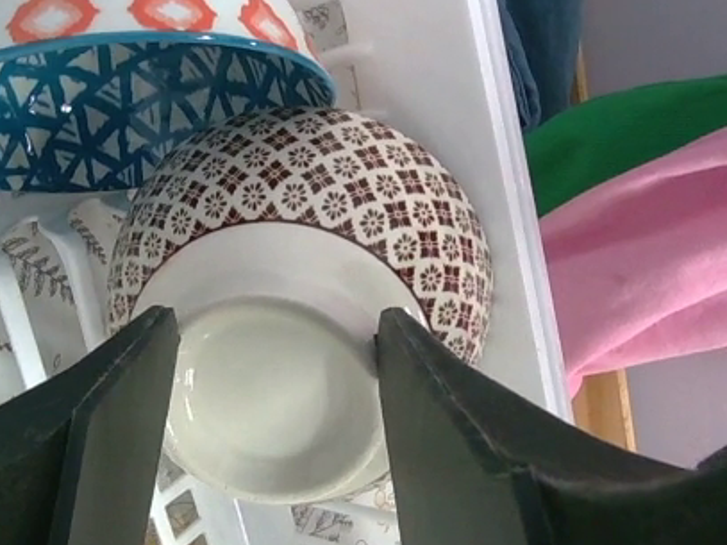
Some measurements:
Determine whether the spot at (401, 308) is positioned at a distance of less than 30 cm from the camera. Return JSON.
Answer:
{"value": true}
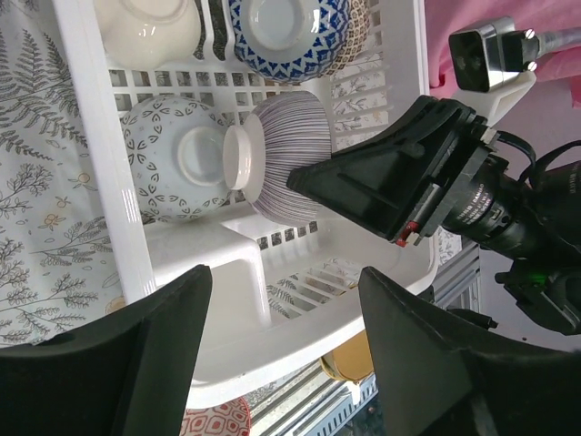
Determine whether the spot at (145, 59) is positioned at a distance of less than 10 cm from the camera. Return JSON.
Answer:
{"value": false}
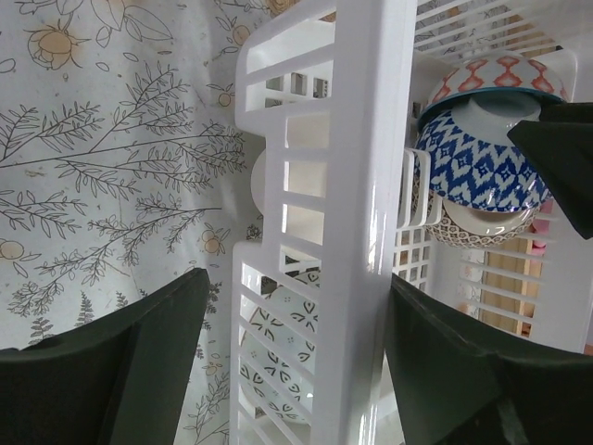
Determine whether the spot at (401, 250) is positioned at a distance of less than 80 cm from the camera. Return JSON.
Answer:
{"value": true}
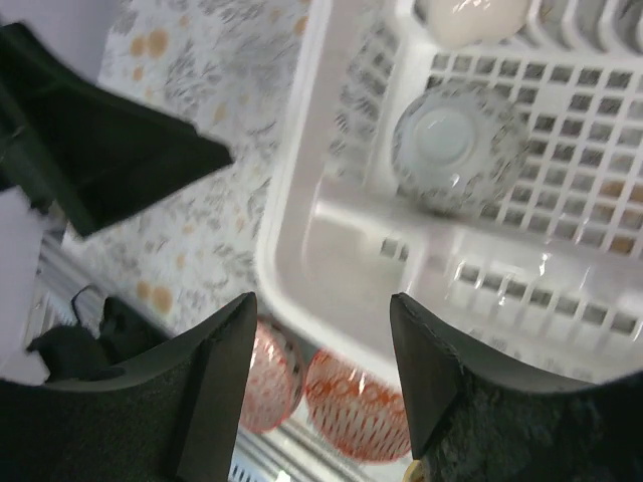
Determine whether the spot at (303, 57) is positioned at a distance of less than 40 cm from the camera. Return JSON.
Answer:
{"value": true}
